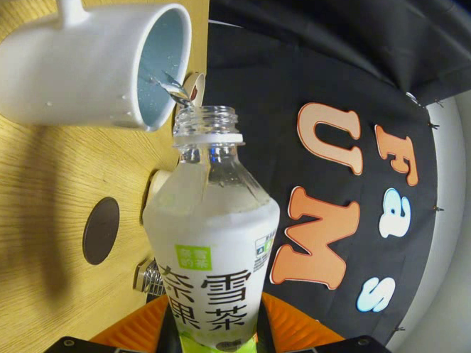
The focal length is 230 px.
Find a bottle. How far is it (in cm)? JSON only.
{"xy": [210, 214], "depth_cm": 7.8}
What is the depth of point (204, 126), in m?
0.087
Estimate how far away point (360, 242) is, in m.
0.721
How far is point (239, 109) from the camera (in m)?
0.732
